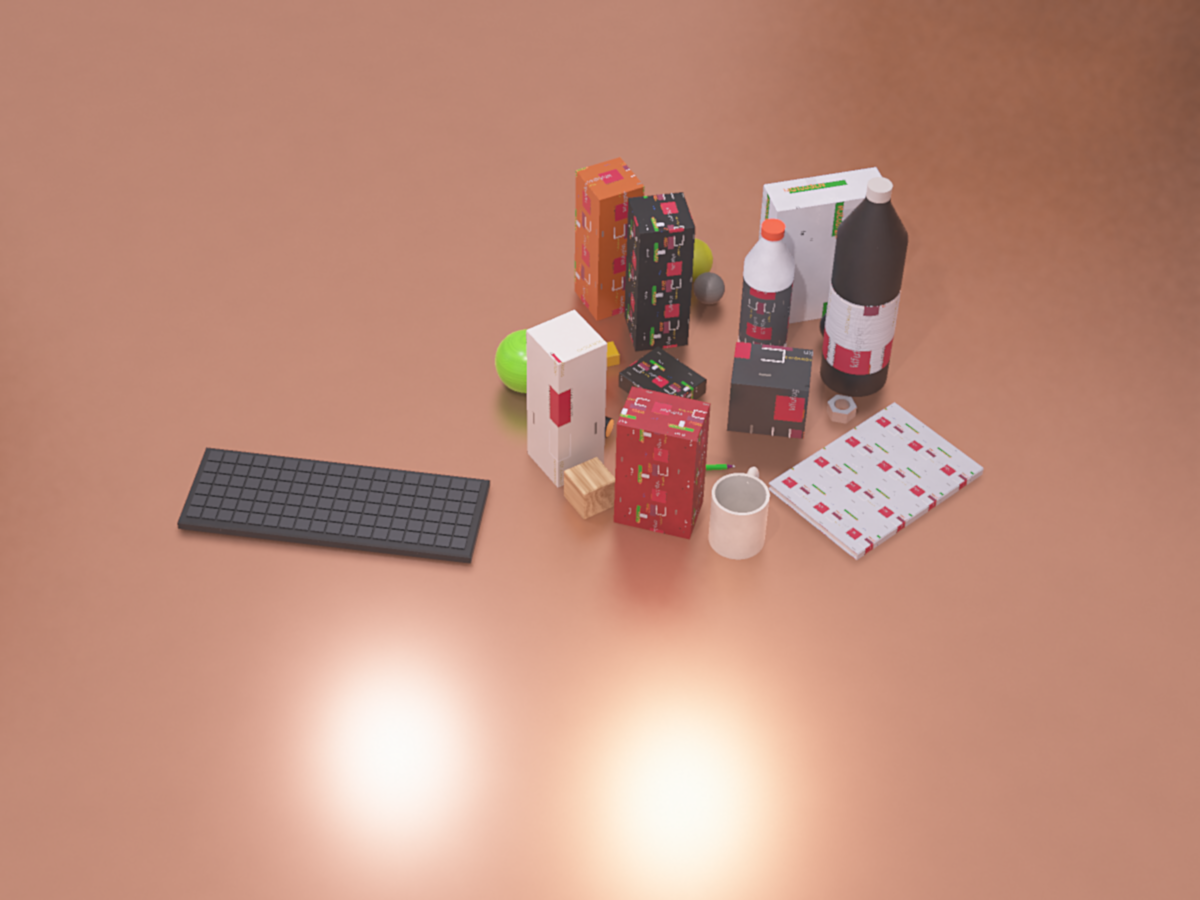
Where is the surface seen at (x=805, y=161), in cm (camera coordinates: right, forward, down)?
(29.8, 309.5, -41.9)

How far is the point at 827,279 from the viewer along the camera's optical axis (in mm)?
2807

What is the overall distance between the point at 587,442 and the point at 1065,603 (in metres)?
0.60

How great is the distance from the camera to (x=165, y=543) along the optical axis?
8.368 ft

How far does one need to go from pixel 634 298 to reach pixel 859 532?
44.0cm

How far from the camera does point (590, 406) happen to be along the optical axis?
2562mm

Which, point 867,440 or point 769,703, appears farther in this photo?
point 867,440

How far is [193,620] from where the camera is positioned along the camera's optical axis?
246.7 cm

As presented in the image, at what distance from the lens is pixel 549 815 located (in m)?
2.29

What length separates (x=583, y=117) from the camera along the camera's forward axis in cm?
316.0

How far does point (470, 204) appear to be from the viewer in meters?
3.01

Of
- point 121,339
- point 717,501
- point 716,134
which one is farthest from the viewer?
point 716,134

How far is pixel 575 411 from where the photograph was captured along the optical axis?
8.371ft

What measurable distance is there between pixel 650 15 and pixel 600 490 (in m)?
1.07

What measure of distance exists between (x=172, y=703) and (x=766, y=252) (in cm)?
91.9

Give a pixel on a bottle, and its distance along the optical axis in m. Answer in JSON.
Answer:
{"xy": [767, 288], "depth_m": 2.704}

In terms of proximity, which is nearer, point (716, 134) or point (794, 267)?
point (794, 267)

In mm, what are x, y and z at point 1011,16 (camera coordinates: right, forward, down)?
(649, 3365, -684)
